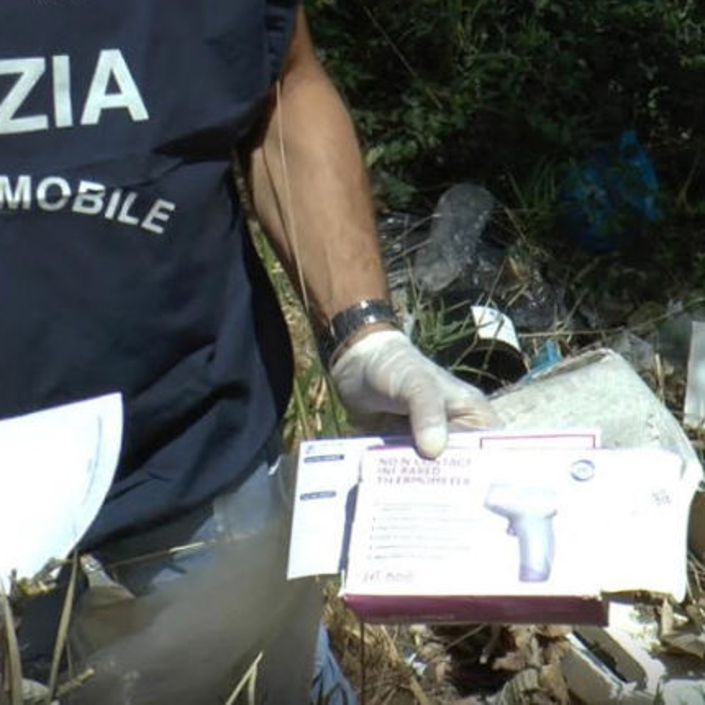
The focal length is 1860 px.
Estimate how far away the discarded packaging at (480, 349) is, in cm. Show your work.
Opposite edges: (465, 335), (525, 375)
Actual size ≈ 13.8 cm
Size in the image = √((525 − 465)² + (375 − 335)²) = 72 px
Distance from the camera = focal length × actual size / size in the image = 1860 × 13.8 / 72 = 356.5 cm
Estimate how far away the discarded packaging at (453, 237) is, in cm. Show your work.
Opposite edges: (476, 184), (429, 292)
Actual size ≈ 26.0 cm
Size in the image = √((476 − 429)² + (292 − 184)²) = 118 px
Distance from the camera = focal length × actual size / size in the image = 1860 × 26.0 / 118 = 409.8 cm
